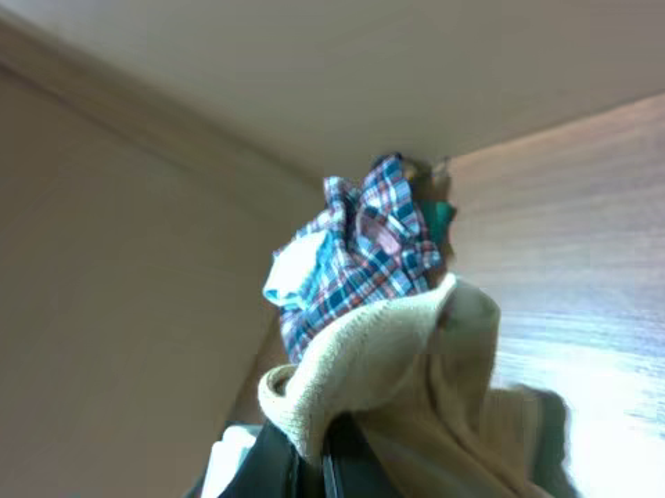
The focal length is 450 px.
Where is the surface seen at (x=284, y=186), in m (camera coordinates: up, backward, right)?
(0.133, -0.944, -0.101)

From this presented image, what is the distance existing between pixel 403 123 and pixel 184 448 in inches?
27.90

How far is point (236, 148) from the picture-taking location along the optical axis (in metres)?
0.888

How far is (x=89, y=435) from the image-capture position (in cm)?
78.0

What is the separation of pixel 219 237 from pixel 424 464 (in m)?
0.834

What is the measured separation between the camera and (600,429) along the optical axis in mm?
307

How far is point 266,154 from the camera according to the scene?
88.0 centimetres

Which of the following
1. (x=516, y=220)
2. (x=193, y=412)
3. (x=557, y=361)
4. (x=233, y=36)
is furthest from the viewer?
(x=193, y=412)

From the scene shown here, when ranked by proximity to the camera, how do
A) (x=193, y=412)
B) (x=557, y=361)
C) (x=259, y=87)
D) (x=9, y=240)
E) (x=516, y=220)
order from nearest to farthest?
(x=557, y=361) → (x=516, y=220) → (x=259, y=87) → (x=9, y=240) → (x=193, y=412)

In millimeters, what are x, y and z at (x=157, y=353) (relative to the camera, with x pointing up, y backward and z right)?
(-197, -836, -331)

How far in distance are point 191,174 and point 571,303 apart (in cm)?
71.9

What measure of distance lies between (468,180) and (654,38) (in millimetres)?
252

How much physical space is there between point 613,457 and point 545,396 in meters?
0.064

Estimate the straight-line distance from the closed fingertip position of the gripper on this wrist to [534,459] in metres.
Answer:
0.309

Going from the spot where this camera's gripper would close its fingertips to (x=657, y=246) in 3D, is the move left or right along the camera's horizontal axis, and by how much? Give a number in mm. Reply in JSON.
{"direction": "right", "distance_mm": 240}

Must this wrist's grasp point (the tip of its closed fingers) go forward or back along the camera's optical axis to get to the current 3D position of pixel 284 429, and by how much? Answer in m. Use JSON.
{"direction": "back", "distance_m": 0.021}

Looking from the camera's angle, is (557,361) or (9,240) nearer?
(557,361)

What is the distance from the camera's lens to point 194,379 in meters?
0.860

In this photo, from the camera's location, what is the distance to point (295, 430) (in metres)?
0.073

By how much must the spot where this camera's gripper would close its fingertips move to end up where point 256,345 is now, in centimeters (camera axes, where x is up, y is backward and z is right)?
(-16.1, -81.7, -15.2)

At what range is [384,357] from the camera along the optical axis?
95 millimetres

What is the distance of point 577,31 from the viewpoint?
0.363m

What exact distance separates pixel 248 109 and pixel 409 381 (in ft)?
2.290

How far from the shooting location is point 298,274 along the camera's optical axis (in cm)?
62.8

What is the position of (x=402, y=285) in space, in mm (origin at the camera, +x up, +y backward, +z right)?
(-42, -524, 80)

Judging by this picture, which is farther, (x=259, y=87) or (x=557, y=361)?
(x=259, y=87)

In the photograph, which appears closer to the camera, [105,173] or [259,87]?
[259,87]
